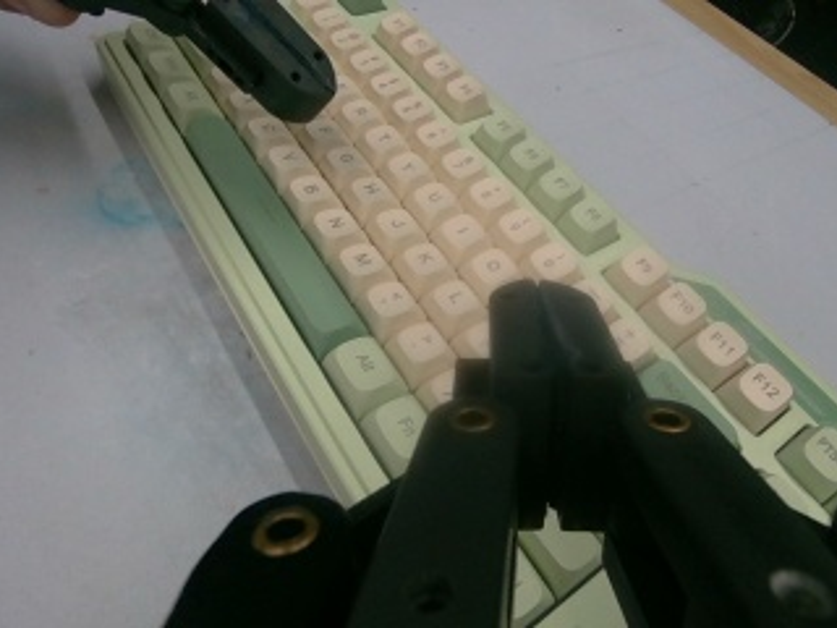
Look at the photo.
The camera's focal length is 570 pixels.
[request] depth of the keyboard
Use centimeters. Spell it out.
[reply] twenty-one centimetres
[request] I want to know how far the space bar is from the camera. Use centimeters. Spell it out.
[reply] eighteen centimetres
